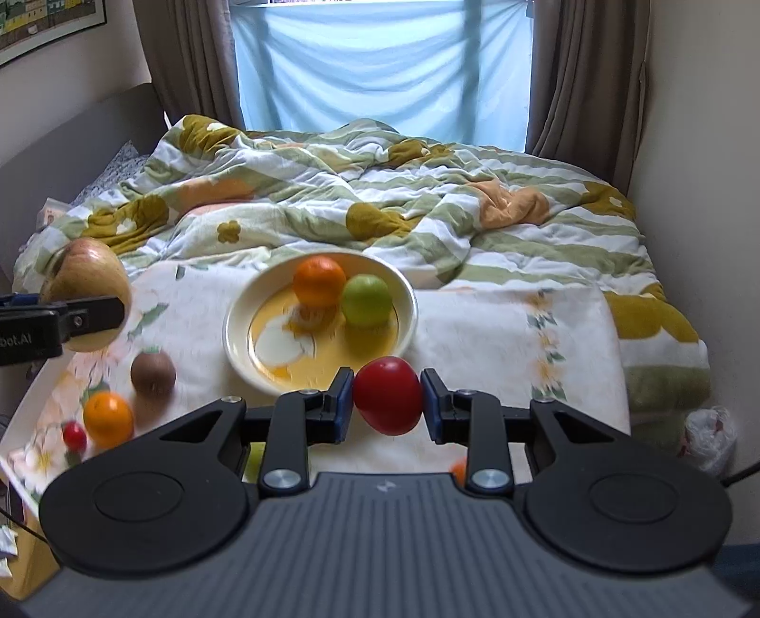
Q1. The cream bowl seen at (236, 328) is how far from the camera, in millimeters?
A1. 344 mm.

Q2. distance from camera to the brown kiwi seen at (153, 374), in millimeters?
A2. 288 mm.

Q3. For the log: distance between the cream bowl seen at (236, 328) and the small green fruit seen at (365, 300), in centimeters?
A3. 14 cm.

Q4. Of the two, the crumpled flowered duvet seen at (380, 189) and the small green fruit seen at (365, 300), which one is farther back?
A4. The crumpled flowered duvet.

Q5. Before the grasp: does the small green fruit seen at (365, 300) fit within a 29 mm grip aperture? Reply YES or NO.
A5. NO.

